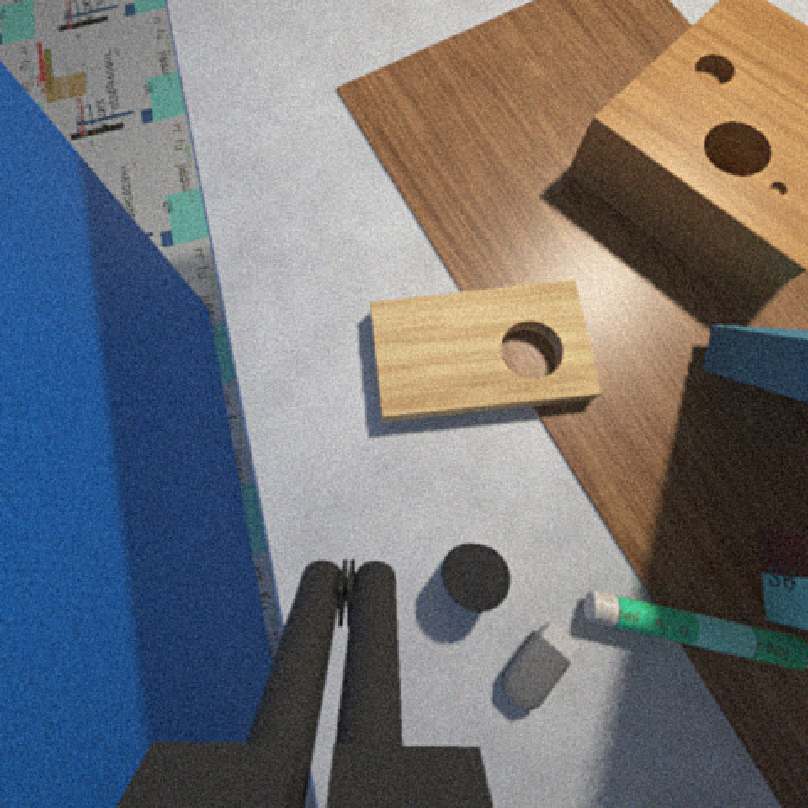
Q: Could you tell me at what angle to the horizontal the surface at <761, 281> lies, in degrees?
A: 90
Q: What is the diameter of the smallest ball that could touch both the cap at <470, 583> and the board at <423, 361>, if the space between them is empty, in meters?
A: 0.07
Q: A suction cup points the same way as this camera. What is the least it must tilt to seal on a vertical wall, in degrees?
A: 76
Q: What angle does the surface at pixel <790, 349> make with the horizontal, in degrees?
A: 90
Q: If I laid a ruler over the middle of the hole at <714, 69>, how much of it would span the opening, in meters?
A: 0.02
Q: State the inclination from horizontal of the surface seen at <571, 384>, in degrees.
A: 0
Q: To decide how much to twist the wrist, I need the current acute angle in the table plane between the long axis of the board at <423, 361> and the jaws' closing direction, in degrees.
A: 6
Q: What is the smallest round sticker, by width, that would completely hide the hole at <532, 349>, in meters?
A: 0.04
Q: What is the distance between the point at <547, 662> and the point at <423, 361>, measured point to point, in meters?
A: 0.17
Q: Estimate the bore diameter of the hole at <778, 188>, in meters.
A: 0.01
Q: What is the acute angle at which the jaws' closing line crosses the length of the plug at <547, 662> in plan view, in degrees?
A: 50
